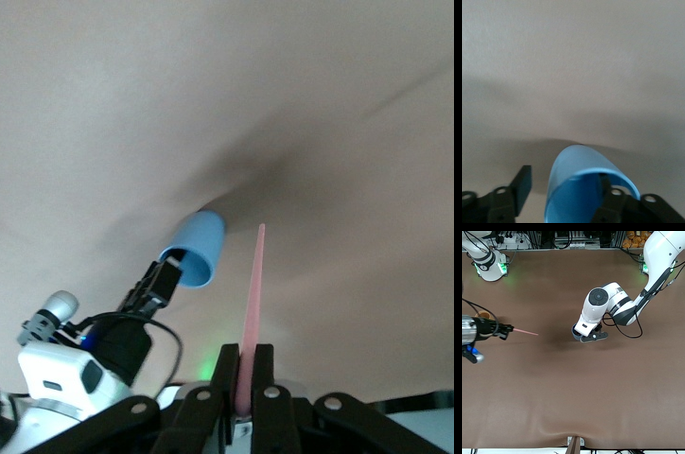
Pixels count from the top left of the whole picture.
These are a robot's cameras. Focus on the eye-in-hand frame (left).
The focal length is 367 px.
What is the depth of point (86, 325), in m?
0.387
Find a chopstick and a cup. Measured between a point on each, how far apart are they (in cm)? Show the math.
Chopstick: at (252, 285), depth ≈ 21.9 cm
Cup: at (195, 248), depth ≈ 49.7 cm
Gap in the image plane ≈ 9.3 cm
Depth gap = 49.7 - 21.9 = 27.8 cm
Distance = √(gap in the image plane² + depth gap²) = √(9.3² + 27.8²) = 29.3 cm
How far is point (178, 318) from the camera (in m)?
0.784
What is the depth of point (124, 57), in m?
0.429
